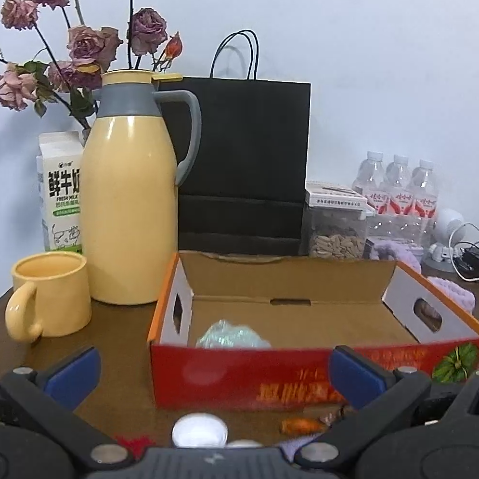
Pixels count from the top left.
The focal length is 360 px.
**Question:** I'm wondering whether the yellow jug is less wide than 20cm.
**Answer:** yes

